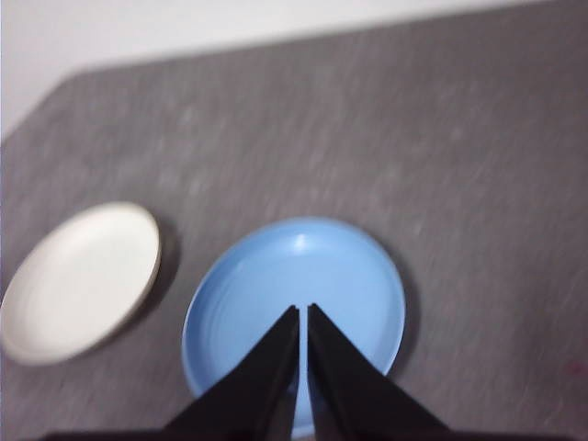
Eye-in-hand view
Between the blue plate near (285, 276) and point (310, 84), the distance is 32 cm.
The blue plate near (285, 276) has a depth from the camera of 41 cm.
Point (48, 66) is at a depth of 92 cm.
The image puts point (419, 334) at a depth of 34 cm.
